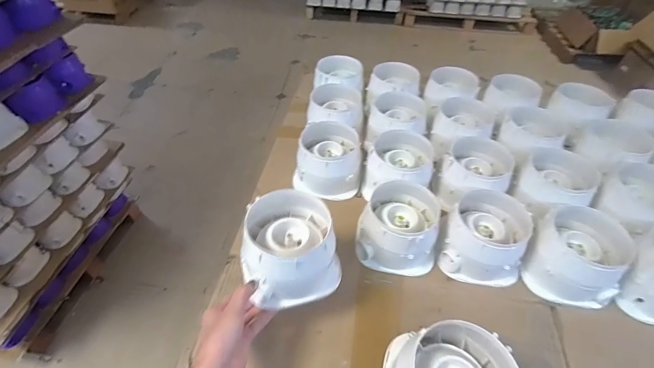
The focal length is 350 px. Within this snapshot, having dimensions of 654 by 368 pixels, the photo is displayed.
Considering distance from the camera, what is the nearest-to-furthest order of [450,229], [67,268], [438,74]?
[450,229], [438,74], [67,268]

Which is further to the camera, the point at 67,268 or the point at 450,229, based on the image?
the point at 67,268

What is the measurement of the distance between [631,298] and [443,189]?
1.086ft

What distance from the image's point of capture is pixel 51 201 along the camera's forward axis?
1.197 metres

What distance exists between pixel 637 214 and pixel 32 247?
1620 millimetres

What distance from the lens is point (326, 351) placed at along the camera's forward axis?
50.1 cm

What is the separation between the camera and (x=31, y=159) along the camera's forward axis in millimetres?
1096

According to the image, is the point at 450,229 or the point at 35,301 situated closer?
the point at 450,229

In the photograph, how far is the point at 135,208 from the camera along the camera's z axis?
1.730 meters

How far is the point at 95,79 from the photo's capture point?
1163mm

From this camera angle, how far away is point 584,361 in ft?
2.592

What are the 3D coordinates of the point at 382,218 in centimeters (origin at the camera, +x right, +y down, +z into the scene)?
(9.3, 5.7, 58.4)

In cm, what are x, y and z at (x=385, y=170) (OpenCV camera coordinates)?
(10.9, -2.5, 64.7)

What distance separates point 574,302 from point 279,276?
1.565ft

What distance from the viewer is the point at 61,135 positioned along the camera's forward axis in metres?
1.185

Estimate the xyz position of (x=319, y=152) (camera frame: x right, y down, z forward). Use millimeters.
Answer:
(-15, -63, 697)

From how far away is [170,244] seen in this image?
5.762ft

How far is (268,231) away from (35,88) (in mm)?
1009

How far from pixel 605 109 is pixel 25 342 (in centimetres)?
193.4

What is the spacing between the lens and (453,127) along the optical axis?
751 millimetres

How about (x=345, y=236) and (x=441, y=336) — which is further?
(x=345, y=236)

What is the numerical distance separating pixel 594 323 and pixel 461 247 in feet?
1.701

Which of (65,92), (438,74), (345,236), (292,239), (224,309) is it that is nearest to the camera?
(224,309)
